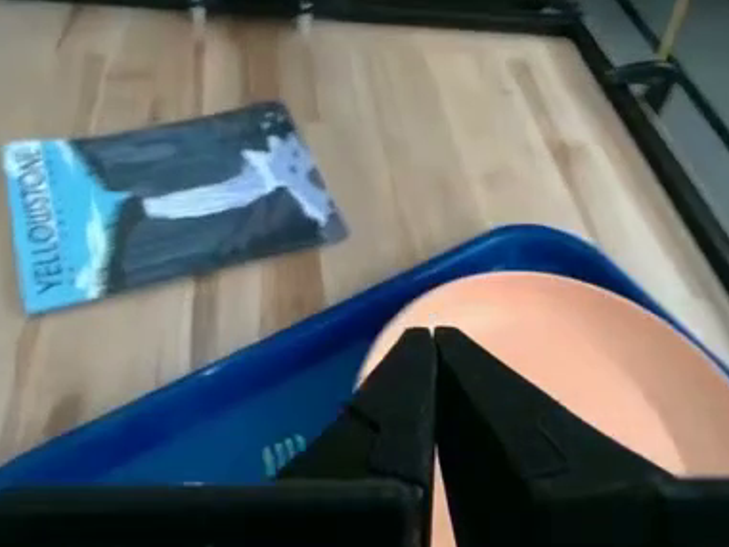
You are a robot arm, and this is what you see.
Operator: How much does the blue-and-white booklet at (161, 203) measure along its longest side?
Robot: Somewhere around 0.220 meters.
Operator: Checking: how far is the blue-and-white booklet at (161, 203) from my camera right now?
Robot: That's 0.451 meters.
